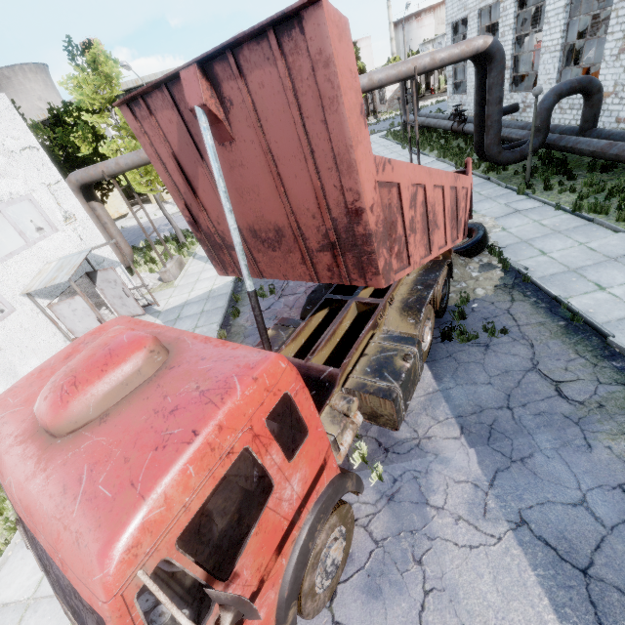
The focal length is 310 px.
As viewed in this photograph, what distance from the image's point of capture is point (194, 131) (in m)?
3.65

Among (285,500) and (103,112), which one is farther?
(103,112)

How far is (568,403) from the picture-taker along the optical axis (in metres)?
5.33

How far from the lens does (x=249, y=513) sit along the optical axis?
2.85 m

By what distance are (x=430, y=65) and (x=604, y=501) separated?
1315 cm

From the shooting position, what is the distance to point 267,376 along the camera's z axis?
97.3 inches

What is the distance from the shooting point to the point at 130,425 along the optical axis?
228 cm

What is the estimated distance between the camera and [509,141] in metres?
15.7

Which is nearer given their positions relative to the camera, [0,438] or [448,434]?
[0,438]

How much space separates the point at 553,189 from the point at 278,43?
13.4 metres

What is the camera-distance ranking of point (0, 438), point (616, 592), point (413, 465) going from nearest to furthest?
point (0, 438) < point (616, 592) < point (413, 465)

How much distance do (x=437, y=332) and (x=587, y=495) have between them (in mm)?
3814

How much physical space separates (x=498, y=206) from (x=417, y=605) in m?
12.5

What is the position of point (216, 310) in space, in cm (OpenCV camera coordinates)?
(-352, -9, 1145)

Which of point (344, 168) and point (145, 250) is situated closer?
point (344, 168)

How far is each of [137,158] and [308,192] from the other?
1189 centimetres

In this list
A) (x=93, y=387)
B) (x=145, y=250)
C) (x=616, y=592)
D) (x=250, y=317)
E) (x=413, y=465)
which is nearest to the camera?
(x=93, y=387)

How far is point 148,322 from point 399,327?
14.3 feet

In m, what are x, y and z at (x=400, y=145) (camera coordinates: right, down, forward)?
(7.26, -13.68, 25.67)

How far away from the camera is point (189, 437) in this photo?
2.04 meters

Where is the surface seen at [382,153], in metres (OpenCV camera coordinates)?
(5.62, -12.77, 25.14)

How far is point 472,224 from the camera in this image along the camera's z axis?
9711mm

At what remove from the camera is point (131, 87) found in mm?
27922
